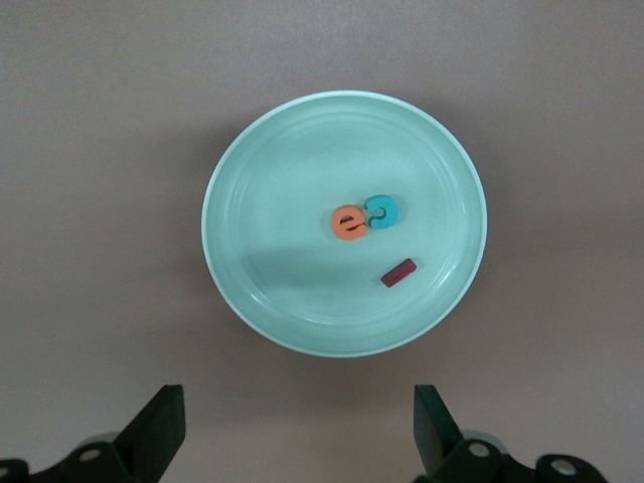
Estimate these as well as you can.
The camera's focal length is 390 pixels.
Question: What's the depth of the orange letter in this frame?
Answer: 28 centimetres

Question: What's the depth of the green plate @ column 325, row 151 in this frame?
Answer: 27 centimetres

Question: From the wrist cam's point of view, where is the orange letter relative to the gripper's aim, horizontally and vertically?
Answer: Right: 3 centimetres / up: 7 centimetres

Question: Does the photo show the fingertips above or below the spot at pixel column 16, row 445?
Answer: Above

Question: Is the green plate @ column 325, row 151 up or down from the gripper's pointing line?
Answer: Up

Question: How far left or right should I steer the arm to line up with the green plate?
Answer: Right: 1 centimetre

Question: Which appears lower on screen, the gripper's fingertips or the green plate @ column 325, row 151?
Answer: The gripper's fingertips

